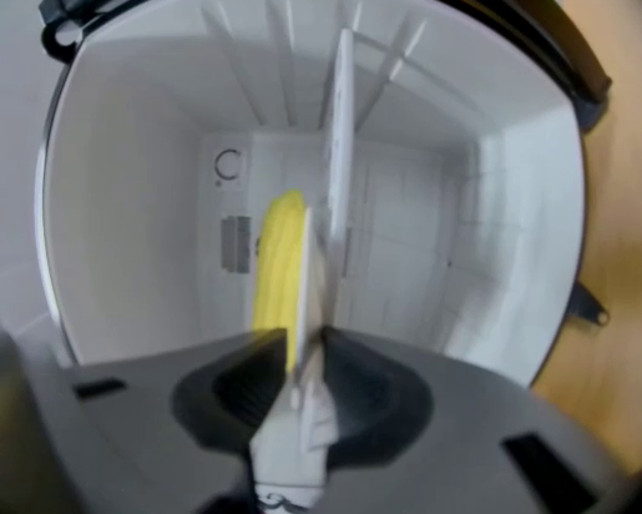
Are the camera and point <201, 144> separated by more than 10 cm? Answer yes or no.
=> Yes
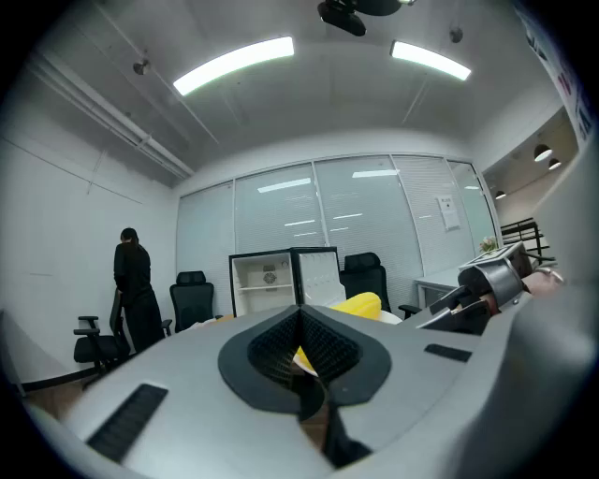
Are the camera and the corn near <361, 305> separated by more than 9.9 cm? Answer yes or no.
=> Yes
